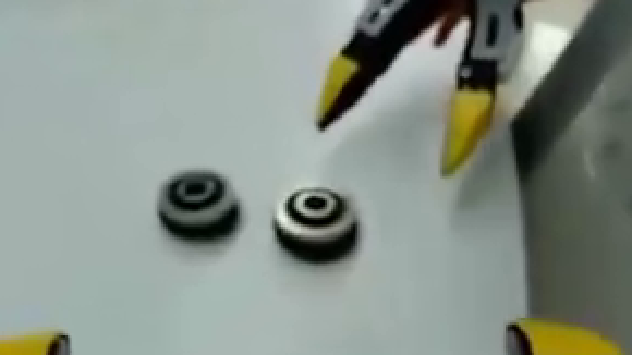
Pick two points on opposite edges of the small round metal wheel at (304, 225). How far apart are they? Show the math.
Actual size ≈ 4.1 cm
Edge pixels: (275, 225), (358, 225)
Apparent size = 358 - 275 = 83 px
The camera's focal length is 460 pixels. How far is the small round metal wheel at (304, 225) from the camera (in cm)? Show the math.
Depth = focal length * actual size / apparent size = 460 * 4.1 / 83 = 22.7 cm
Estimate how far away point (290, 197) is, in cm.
23.8
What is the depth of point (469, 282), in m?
0.209
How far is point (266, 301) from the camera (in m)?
0.204
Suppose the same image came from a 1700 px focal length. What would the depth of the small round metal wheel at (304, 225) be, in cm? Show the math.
Depth = focal length * actual size / apparent size = 1700 * 4.1 / 83 = 84.0 cm
